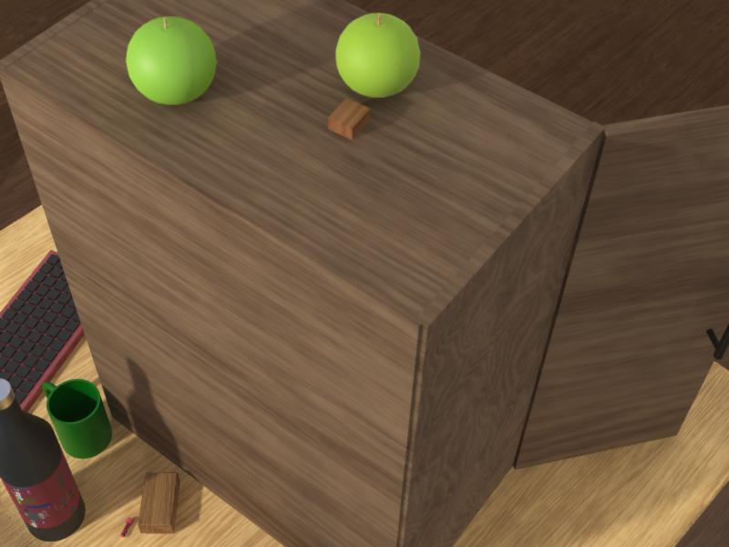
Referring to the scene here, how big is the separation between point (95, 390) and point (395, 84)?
68.3cm

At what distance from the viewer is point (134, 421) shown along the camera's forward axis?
1.397 metres

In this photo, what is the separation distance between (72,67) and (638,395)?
793 millimetres

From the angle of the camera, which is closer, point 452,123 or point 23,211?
point 452,123

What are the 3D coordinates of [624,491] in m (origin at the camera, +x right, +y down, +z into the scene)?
(0.347, 0.291, 1.393)

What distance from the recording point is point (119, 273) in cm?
109.5

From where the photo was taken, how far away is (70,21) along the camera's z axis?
3.298 feet

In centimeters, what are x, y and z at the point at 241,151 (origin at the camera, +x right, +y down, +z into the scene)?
(-10.7, -10.5, 90.0)

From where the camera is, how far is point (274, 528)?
1.313 metres

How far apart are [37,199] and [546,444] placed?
1.860 m

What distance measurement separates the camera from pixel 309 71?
967 mm

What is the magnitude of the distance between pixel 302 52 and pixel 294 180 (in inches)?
6.57

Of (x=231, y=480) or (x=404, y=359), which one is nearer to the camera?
(x=404, y=359)

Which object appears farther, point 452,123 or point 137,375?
point 137,375

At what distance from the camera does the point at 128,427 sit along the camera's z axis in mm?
1429

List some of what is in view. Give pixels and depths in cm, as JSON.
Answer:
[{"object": "bottle", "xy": [36, 472], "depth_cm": 120.1}, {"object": "block", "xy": [348, 118], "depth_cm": 90.9}, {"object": "mug", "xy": [76, 407], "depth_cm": 142.5}]

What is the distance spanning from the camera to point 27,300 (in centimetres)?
155.5

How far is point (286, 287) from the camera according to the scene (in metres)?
0.881
